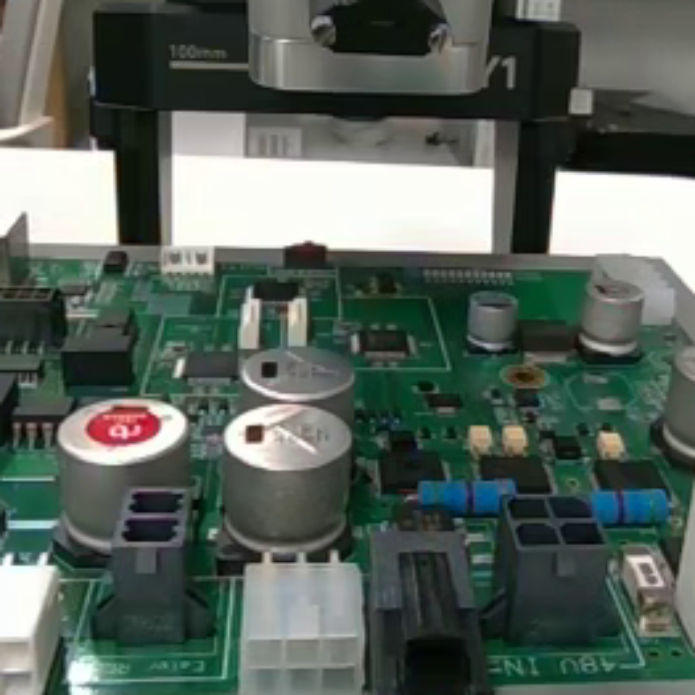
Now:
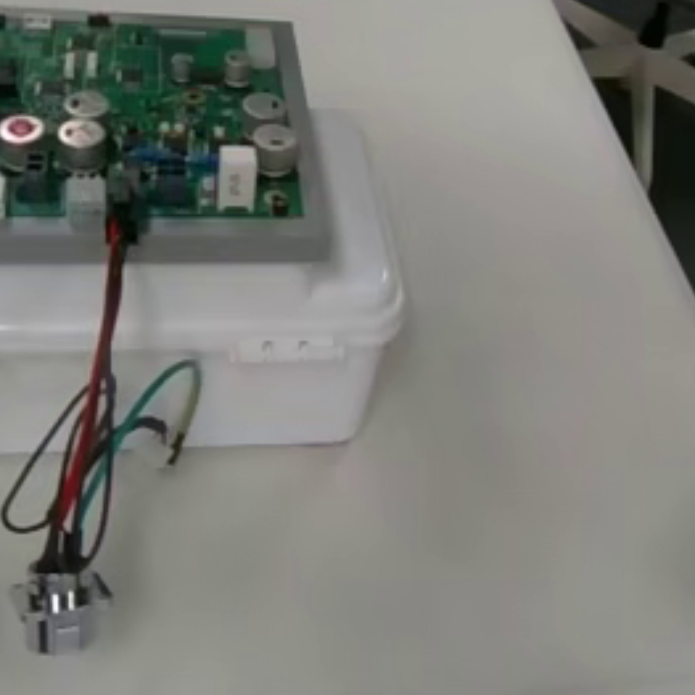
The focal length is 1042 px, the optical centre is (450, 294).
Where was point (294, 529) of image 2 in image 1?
out of view
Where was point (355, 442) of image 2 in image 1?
out of view
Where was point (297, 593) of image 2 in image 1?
out of view
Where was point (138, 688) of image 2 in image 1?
out of view
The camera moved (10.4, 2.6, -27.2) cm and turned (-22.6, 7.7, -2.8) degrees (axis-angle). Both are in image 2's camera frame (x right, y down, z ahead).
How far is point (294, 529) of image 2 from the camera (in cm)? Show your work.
In image 1: out of view, so can't triangulate
Depth by eye ≈ 48.4 cm
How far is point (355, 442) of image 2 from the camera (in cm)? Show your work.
In image 1: out of view, so can't triangulate
Depth by eye ≈ 52.6 cm
